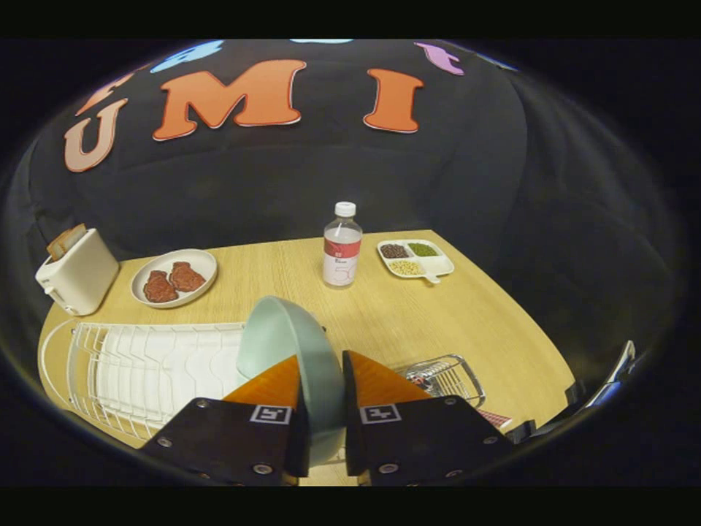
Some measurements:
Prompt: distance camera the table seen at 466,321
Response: 387 mm

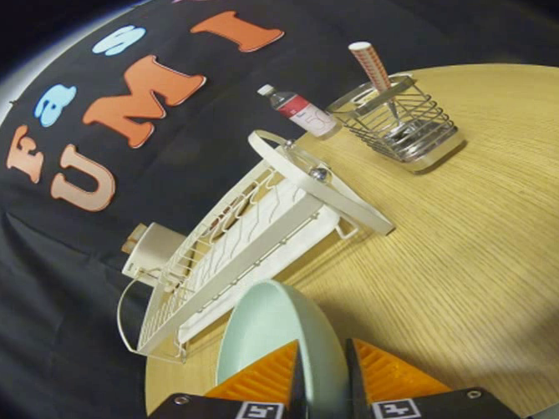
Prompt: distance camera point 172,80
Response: 662 mm

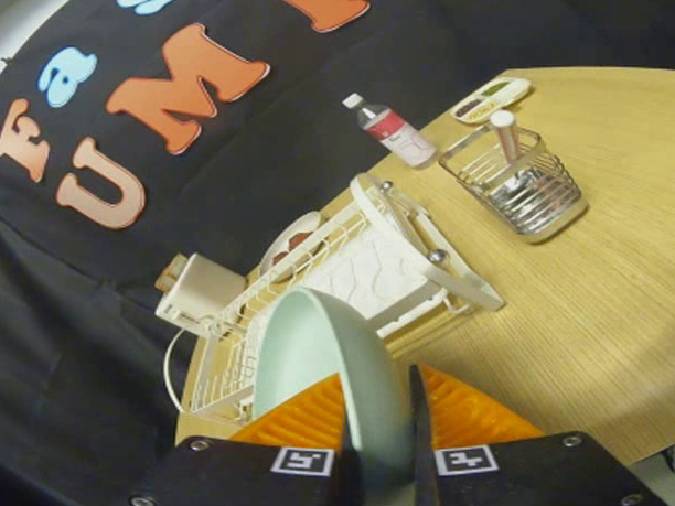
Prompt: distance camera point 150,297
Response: 995 mm

